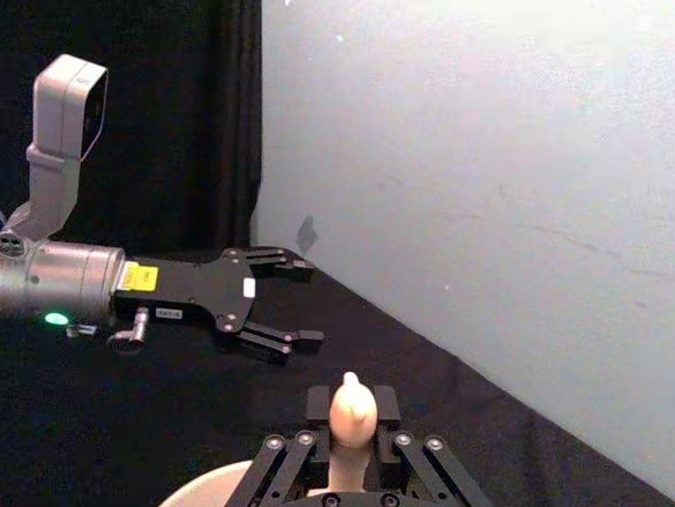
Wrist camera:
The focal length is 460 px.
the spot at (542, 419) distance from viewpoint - 439 millimeters
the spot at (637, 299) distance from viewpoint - 379 millimeters
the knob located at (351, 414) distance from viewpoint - 142 millimeters
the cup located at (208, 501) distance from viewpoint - 243 millimeters
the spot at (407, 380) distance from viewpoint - 483 millimeters
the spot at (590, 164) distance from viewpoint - 401 millimeters
